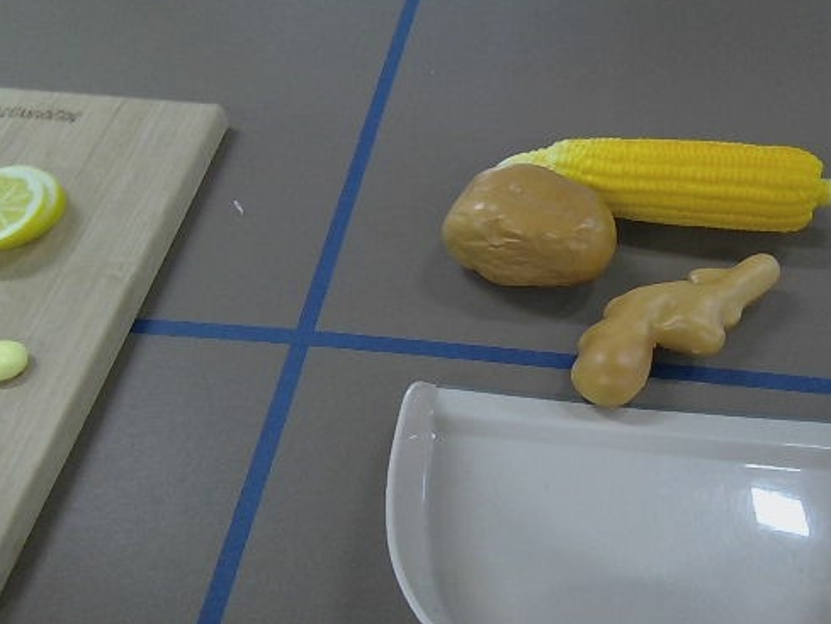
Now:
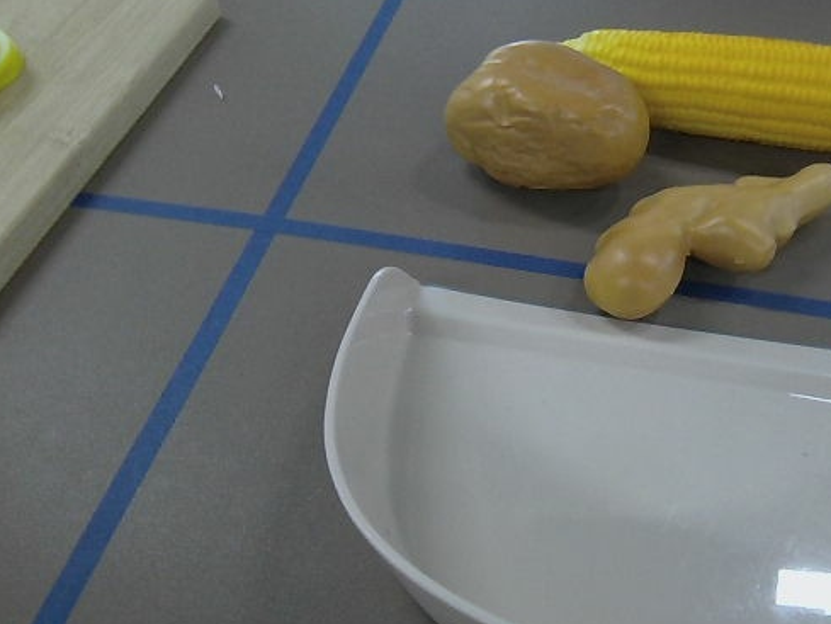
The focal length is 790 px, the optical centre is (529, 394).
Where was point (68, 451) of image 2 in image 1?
[170, 559]
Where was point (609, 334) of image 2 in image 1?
[595, 421]
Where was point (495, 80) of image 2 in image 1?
[485, 206]
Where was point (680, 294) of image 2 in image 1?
[650, 378]
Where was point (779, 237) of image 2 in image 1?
[727, 326]
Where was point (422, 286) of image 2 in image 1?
[439, 389]
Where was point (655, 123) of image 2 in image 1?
[620, 219]
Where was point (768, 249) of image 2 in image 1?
[719, 338]
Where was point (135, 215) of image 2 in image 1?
[186, 337]
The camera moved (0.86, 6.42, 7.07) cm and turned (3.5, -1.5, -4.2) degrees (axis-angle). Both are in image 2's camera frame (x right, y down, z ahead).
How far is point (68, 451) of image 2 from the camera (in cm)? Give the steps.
In image 1: (170, 559)
Lens distortion: small
Without the rotation = (170, 559) rotated by (-3.5, 1.5, 4.2) degrees = (177, 582)
Parallax in y = 582 - 451 = 131 px
Pixels from centre = 582 - 394 = 188 px
Depth = (focal length * move down - pixels from centre * move ahead) / parallax = (790 * 6.42 - 188 * 7.07) / 131 = (5071.8 - 1329.16) / 131 = 3742.64 / 131 = 28.6 cm
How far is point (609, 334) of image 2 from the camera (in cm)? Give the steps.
In image 1: (595, 421)
Lens distortion: small
Without the rotation = (595, 421) rotated by (-3.5, 1.5, 4.2) degrees = (612, 475)
Parallax in y = 475 - 334 = 141 px
Pixels from centre = 475 - 394 = 81 px
Depth = (focal length * move down - pixels from centre * move ahead) / parallax = (790 * 6.42 - 81 * 7.07) / 141 = (5071.8 - 572.67) / 141 = 4499.13 / 141 = 31.9 cm
